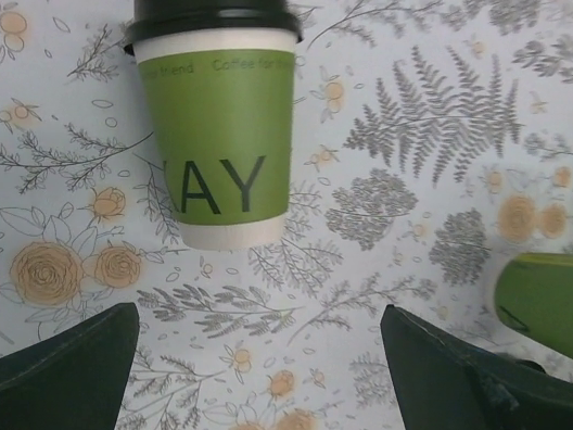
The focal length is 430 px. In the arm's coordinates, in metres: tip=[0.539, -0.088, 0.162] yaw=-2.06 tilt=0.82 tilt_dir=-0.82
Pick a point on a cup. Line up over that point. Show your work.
Cup: at (215, 59)
Spot straight below the gripper: (193, 269)
Offset right in the picture ≈ -0.004 m
Offset up in the picture ≈ 0.103 m
Picture right, in the arm's axes = (cos(yaw), sin(yaw)) = (cos(-2.06), sin(-2.06)) = (-0.470, -0.883)
Picture up, in the arm's axes = (-sin(yaw), cos(yaw)) = (0.883, -0.470)
Move = offset right × picture right + offset up × picture up = -0.004 × (-0.470, -0.883) + 0.103 × (0.883, -0.470) = (0.093, -0.045) m
New position = tip + move = (0.539, -0.088) + (0.093, -0.045) = (0.632, -0.133) m
Length of the move = √(0.093² + (-0.045)²) = 0.103 m
Already lined up (within 0.02 m)? 0.103 ≥ 0.02, so no
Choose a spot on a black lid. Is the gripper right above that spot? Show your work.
Black lid: at (157, 16)
Spot straight below the gripper: (193, 269)
Offset right in the picture ≈ -0.028 m
Offset up in the picture ≈ 0.121 m
Picture right, in the arm's axes = (cos(yaw), sin(yaw)) = (cos(-2.06), sin(-2.06)) = (-0.470, -0.883)
Picture up, in the arm's axes = (-sin(yaw), cos(yaw)) = (0.883, -0.470)
Move = offset right × picture right + offset up × picture up = -0.028 × (-0.470, -0.883) + 0.121 × (0.883, -0.470) = (0.120, -0.032) m
New position = tip + move = (0.539, -0.088) + (0.120, -0.032) = (0.659, -0.120) m
Length of the move = √(0.120² + (-0.032)²) = 0.124 m
Lined up (within 0.02 m)? 0.124 ≥ 0.02, so no
